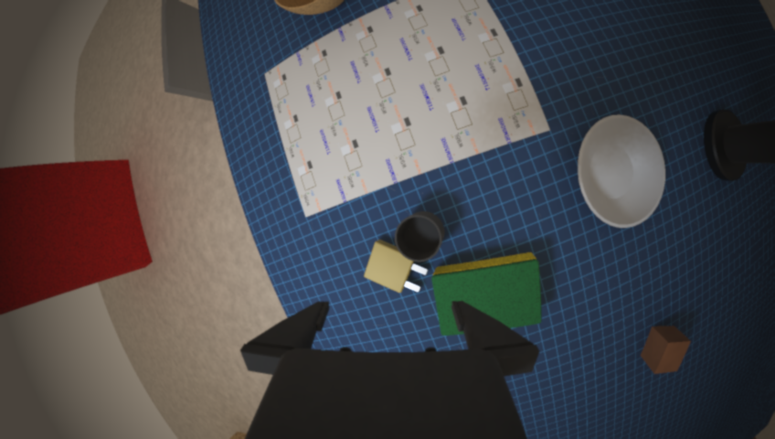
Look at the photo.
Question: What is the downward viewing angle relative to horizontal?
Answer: 71°.

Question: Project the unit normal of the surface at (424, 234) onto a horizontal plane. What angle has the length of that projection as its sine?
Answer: 0°.

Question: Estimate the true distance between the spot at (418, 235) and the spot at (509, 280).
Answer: 10.5 cm.

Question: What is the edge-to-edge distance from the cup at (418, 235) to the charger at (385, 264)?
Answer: 0.4 cm.

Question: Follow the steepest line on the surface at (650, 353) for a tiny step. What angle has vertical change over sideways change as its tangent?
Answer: 90°.

